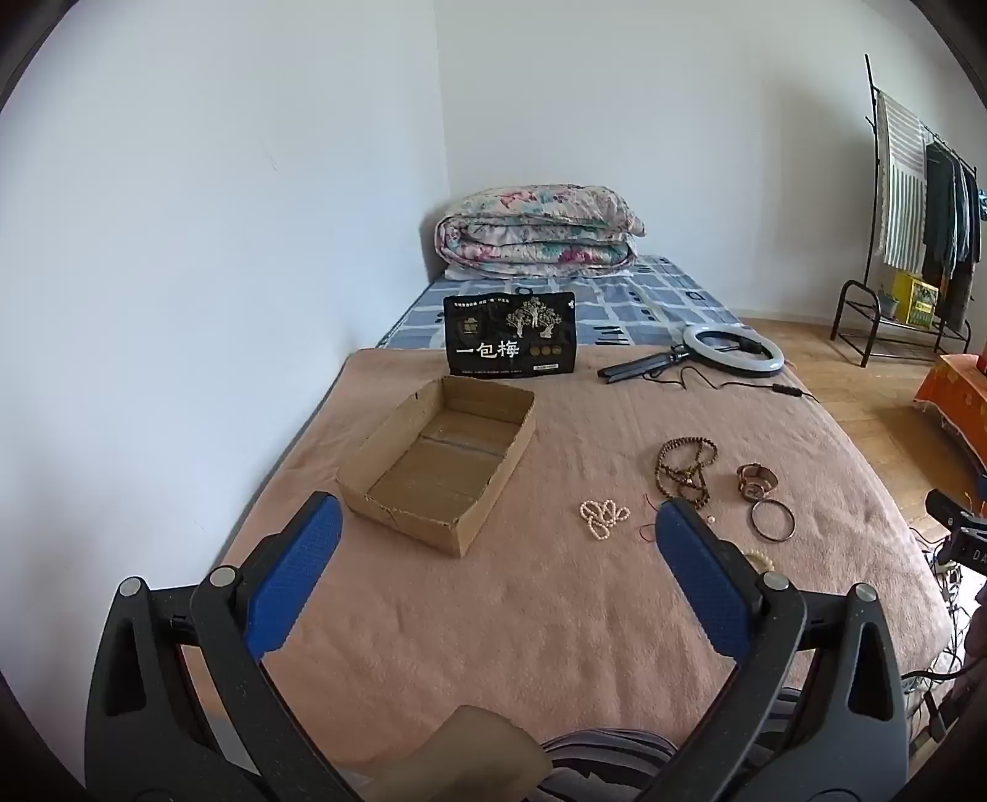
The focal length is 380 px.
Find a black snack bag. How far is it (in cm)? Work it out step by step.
Pixel: (498, 335)
Endpoints: (445, 337), (575, 333)
Span in pixels = sqrt((575 - 445)^2 + (337 - 333)^2) = 130 px
Actual span ≈ 23.5 cm
Depth = focal length * actual span / span in pixels = 380 * 23.5 / 130 = 68.7 cm
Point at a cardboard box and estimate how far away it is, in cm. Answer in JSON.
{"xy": [433, 469], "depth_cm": 50.0}
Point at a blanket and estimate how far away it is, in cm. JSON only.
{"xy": [549, 229], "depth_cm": 123.3}
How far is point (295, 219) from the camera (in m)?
0.56
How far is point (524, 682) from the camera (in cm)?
26.1
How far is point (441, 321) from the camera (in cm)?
101.2
